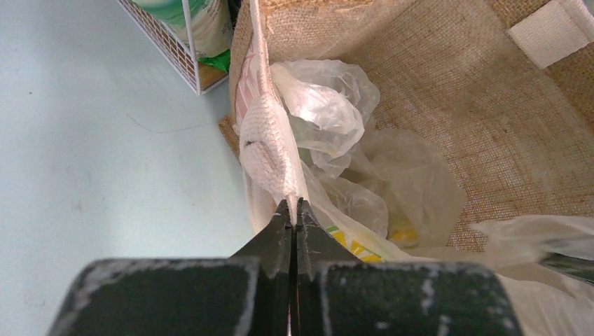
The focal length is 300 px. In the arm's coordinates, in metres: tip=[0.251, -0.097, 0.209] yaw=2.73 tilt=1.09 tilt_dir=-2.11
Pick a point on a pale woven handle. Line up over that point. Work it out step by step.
Pale woven handle: pixel (270, 150)
Where the gripper would land: (255, 219)
Error right in the image ≈ -0.016 m, ignoring height (the point only appears right of the landing spot because of the viewpoint)
Error up in the image ≈ 0.022 m
Image right, in the arm's axes = (cos(yaw), sin(yaw)) = (cos(2.73), sin(2.73)) = (-0.916, 0.400)
Image up, in the arm's axes = (-sin(yaw), cos(yaw)) = (-0.400, -0.916)
Move = error right × image right + error up × image up = -0.016 × (-0.916, 0.400) + 0.022 × (-0.400, -0.916) = (0.006, -0.027) m
Target = tip + move = (0.251, -0.097) + (0.006, -0.027) = (0.257, -0.124) m
Distance to move = √(0.006² + (-0.027)²) = 0.028 m
Already lined up (within 0.02 m)? 0.028 ≥ 0.02, so no
